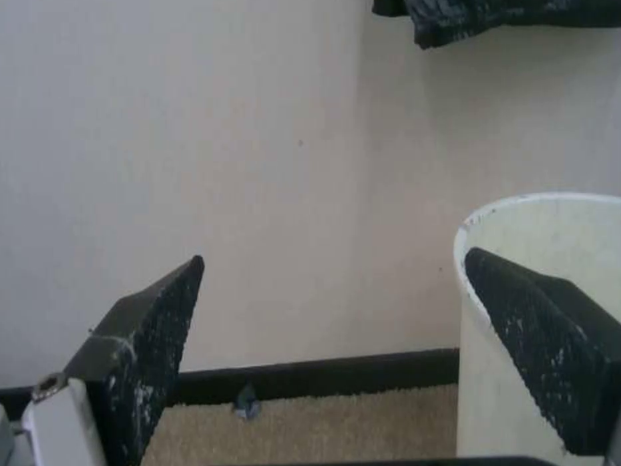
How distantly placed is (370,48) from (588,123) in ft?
0.948

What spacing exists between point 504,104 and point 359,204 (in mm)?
200

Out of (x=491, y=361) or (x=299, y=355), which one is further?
(x=299, y=355)

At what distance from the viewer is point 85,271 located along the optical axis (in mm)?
478

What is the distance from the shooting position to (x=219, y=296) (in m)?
0.502

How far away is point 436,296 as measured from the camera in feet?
1.651

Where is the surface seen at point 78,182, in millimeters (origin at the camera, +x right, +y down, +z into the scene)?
(-307, -50, 425)

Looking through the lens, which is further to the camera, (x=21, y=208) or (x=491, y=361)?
(x=21, y=208)

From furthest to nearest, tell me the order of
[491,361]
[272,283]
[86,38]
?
[272,283]
[86,38]
[491,361]

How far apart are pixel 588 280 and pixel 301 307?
1.140ft

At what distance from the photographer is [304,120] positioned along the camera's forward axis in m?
0.403

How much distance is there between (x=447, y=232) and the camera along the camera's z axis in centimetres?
46.3

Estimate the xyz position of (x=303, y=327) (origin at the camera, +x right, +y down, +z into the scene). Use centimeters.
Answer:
(-1.1, 11.5, 52.6)

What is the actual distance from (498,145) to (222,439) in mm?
496

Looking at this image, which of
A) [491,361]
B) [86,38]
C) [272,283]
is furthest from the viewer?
[272,283]

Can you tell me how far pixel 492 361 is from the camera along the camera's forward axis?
0.780 feet

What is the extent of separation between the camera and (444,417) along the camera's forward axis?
0.494 m

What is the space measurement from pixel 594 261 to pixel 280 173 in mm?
336

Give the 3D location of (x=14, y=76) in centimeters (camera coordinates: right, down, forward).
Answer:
(-34.0, -13.5, 36.9)

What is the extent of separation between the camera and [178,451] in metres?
0.477

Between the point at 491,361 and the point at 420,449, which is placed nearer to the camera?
the point at 491,361

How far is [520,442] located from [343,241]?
10.67 inches

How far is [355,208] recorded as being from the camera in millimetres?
449
